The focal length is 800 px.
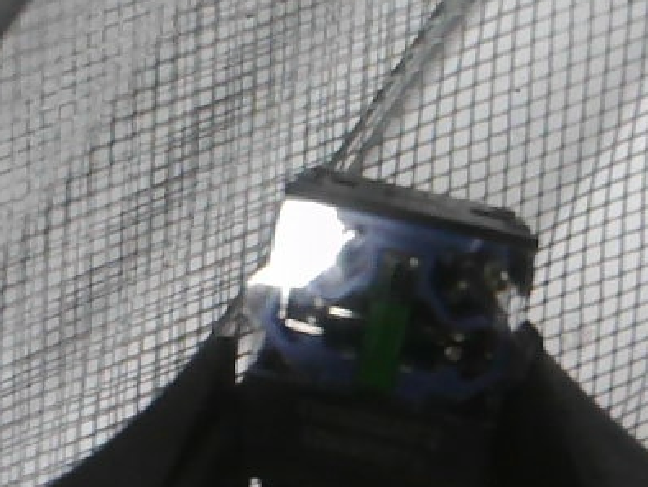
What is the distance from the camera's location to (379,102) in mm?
233

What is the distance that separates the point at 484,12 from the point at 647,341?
0.107 metres

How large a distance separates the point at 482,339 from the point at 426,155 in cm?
13.1

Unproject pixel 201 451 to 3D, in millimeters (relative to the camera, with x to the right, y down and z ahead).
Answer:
(-14, 24, 97)

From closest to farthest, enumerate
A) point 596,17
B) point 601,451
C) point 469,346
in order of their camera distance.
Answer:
point 601,451, point 469,346, point 596,17

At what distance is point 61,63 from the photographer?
0.231 metres

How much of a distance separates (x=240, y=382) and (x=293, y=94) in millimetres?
136

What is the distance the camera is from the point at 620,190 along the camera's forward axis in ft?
0.754

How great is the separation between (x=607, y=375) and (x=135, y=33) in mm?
166

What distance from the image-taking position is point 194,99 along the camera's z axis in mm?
232

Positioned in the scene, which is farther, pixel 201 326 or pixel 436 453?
pixel 201 326

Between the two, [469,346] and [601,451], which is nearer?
[601,451]

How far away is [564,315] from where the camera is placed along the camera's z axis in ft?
0.757

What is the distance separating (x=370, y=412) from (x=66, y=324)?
149mm

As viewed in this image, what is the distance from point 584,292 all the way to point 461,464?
134mm

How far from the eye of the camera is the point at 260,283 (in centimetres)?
11.2

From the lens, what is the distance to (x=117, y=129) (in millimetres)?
231

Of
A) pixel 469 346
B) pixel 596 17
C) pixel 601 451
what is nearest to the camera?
pixel 601 451

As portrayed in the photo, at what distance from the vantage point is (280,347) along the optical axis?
0.112 m

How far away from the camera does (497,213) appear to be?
0.116 m

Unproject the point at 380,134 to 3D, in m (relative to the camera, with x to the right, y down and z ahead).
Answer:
(0.017, -0.032, 0.233)

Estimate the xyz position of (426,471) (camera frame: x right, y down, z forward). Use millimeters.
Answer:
(14, 31, 111)

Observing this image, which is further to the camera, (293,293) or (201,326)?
(201,326)
